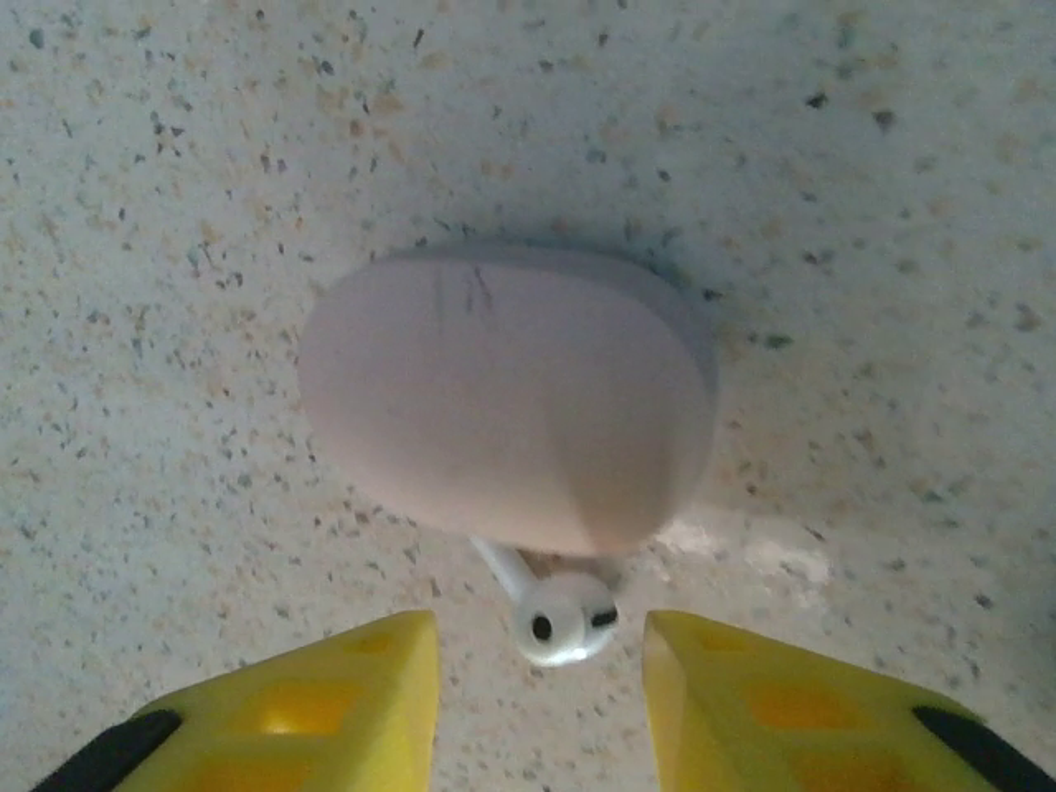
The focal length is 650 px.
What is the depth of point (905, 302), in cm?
8.7
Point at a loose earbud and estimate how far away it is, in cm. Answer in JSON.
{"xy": [561, 624], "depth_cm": 11.2}
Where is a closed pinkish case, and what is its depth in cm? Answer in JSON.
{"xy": [509, 398], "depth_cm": 8.4}
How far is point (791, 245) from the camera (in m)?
0.089
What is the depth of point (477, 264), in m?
0.081
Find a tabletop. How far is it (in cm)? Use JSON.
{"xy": [875, 198], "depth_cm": 8.4}
